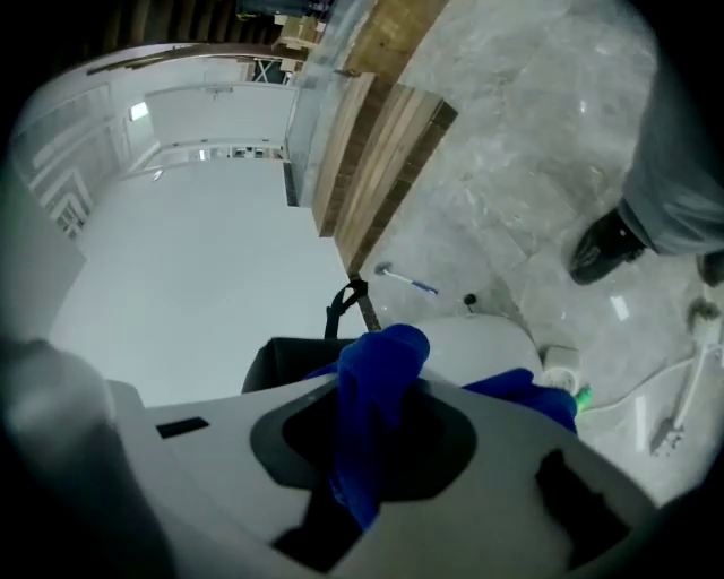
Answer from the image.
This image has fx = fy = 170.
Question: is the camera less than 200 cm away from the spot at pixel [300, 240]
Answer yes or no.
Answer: yes

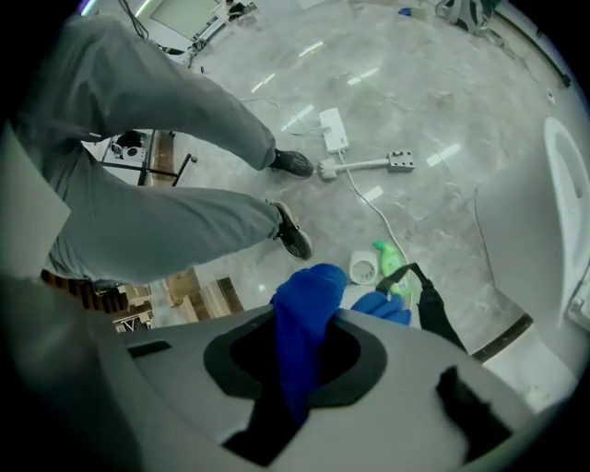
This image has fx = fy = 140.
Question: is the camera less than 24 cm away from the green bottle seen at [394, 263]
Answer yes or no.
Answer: no

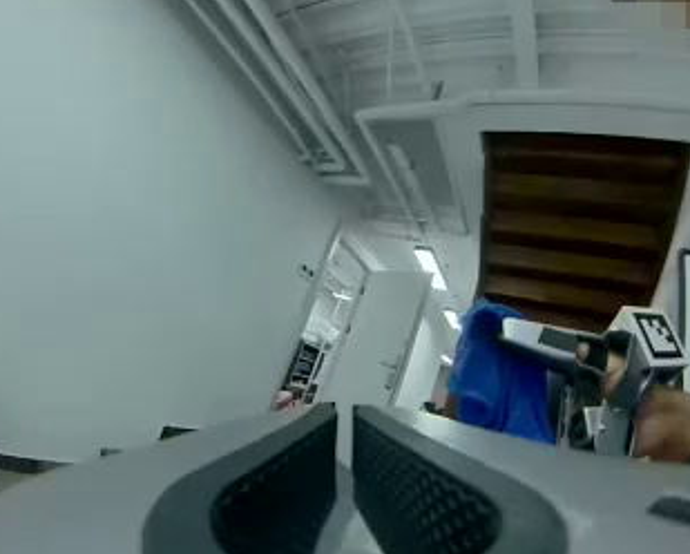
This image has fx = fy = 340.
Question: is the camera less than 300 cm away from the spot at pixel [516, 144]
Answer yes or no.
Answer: yes

